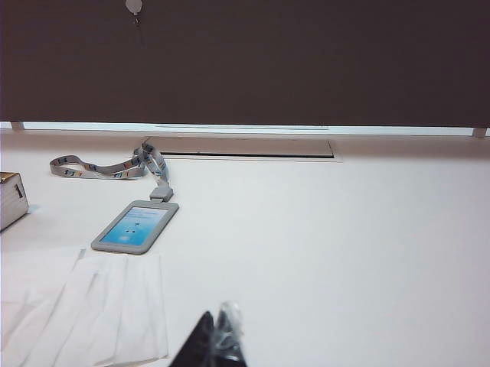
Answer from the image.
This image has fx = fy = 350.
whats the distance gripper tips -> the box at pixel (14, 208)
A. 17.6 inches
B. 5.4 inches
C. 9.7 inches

A

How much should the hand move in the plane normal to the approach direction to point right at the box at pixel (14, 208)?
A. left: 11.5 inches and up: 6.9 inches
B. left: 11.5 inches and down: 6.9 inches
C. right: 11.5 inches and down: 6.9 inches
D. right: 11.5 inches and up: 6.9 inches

B

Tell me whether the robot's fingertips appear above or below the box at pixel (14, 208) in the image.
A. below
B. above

A

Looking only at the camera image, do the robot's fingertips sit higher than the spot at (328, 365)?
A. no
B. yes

B

